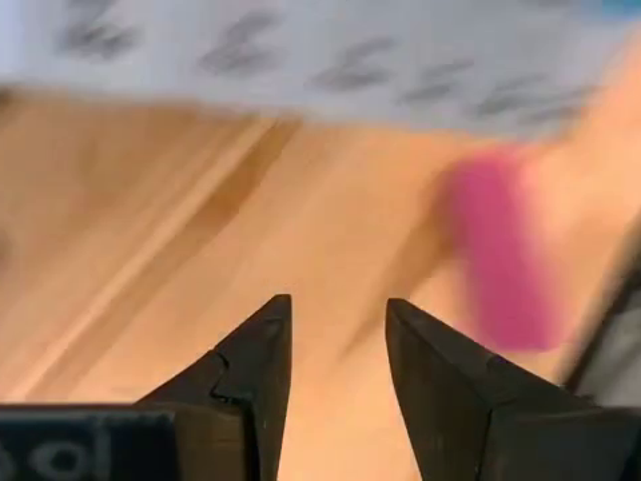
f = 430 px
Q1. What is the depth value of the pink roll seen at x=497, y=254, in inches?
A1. About 9.2 in.

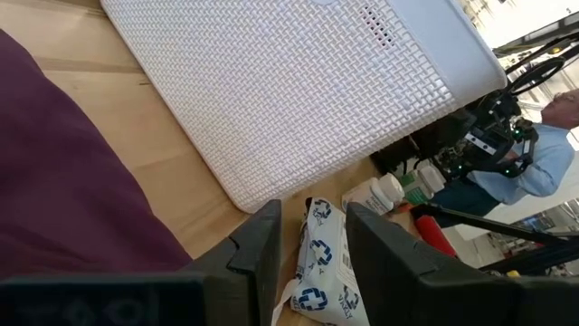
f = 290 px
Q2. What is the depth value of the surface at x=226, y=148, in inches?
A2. About 9.6 in.

